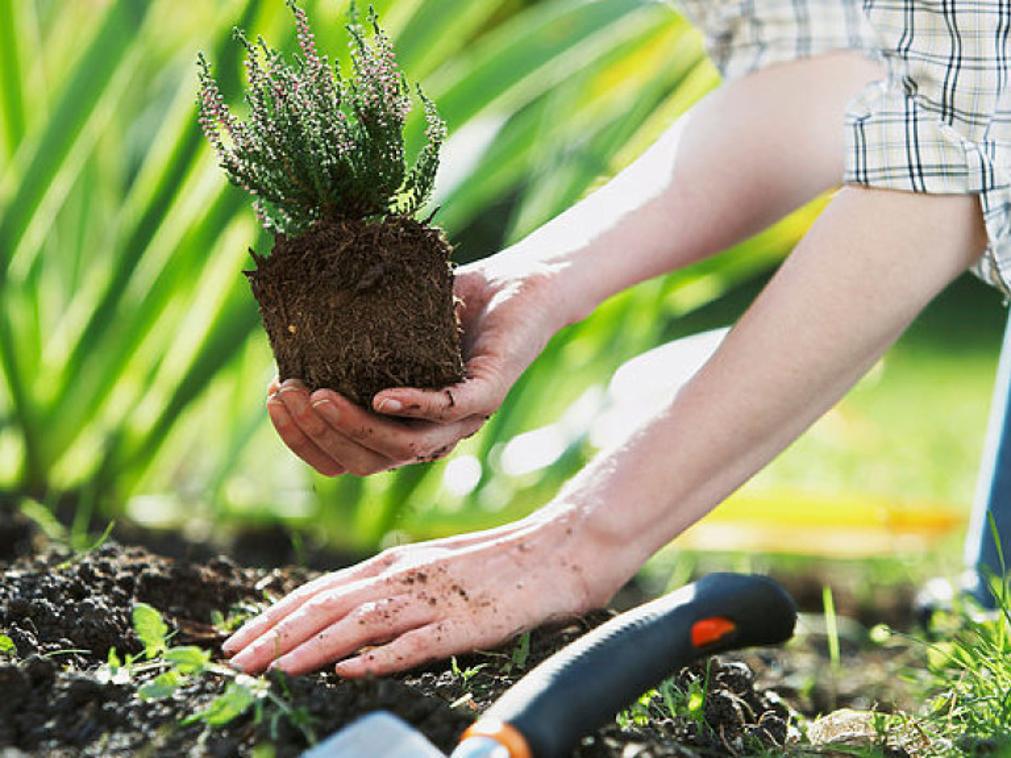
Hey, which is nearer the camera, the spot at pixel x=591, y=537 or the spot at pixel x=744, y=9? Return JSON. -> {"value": "spot at pixel x=591, y=537"}
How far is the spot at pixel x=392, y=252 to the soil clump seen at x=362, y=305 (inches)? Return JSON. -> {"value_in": 1.1}
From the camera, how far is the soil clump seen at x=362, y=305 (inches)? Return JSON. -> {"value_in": 31.7}
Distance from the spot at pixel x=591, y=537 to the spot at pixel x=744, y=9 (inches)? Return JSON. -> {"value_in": 14.6}
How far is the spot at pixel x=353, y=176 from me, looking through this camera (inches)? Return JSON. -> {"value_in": 32.0}
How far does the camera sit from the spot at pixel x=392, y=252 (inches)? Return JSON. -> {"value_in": 31.8}
